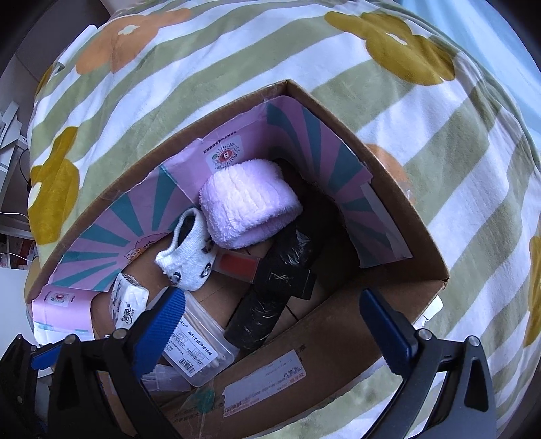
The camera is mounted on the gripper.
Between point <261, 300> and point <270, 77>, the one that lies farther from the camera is point <270, 77>.
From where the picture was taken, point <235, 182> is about 14 centimeters away.
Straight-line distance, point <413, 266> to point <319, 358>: 8 centimeters.
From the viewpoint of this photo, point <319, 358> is 11 centimeters away.
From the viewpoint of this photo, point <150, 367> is 6 centimeters away.
